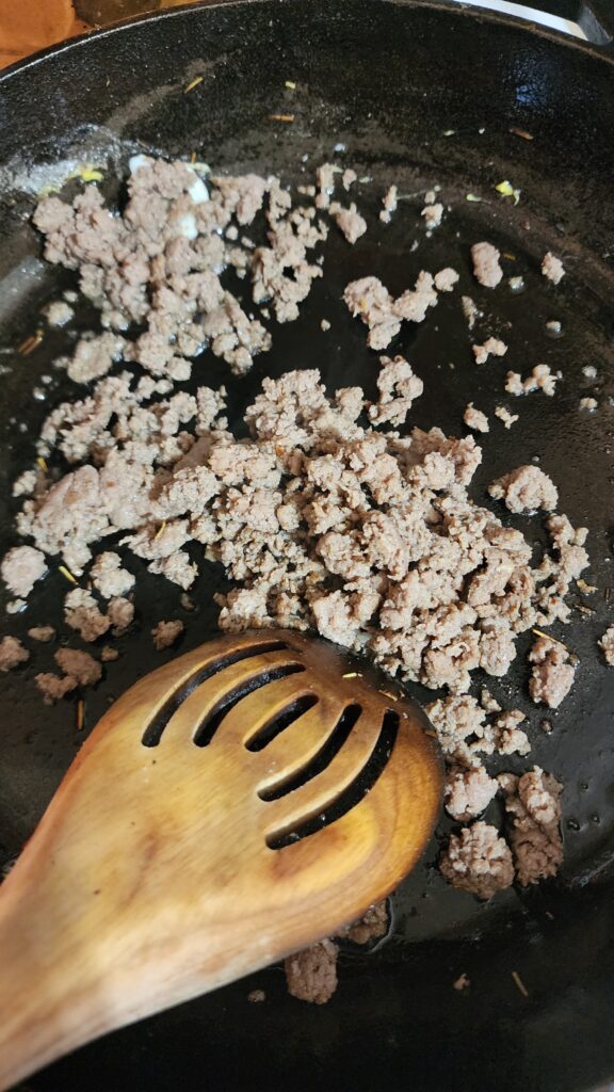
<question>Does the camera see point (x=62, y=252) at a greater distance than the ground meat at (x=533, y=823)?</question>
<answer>Yep</answer>
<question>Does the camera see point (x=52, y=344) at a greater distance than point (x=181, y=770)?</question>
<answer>Yep</answer>
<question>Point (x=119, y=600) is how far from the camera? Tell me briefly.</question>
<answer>Roughly 221 mm from the viewpoint.</answer>
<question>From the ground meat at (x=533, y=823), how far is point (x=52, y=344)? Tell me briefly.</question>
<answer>166 mm</answer>
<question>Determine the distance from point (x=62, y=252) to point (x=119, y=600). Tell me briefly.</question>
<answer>About 95 mm apart.</answer>
